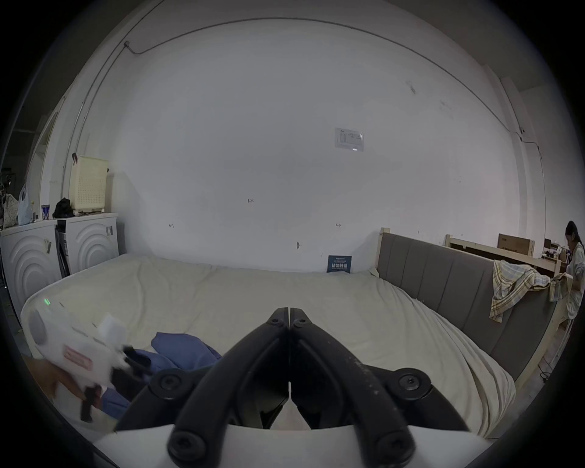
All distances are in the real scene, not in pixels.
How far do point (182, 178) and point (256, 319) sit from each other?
3.685 ft

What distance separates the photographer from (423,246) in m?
0.674

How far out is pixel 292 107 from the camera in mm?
1043

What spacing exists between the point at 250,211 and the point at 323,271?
65.6cm

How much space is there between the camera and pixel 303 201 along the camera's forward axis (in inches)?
44.89

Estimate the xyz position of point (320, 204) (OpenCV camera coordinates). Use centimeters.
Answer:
(18.9, -20.4, 114.8)

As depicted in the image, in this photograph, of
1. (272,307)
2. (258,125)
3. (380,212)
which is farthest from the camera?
(380,212)

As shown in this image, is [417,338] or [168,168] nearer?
[417,338]

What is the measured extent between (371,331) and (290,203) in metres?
0.888

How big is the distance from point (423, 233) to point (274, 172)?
4.297 feet

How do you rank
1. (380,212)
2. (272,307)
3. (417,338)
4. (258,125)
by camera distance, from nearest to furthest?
1. (417,338)
2. (272,307)
3. (258,125)
4. (380,212)

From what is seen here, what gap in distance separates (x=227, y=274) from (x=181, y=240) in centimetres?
51.9

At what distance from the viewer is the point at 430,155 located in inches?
44.16

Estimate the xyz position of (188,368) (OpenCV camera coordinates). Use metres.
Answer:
(-0.257, 0.329, 0.289)

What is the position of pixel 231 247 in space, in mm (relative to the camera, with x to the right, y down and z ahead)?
(-427, 91, 1155)

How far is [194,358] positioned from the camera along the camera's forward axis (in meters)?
0.323

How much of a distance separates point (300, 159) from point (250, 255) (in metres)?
0.739

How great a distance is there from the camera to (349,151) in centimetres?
110.8

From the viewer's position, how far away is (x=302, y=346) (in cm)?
7.1

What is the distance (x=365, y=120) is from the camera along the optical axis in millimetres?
1074

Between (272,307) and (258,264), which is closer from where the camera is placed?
(272,307)

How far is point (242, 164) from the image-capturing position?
109.0cm

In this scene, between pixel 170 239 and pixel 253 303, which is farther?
pixel 170 239
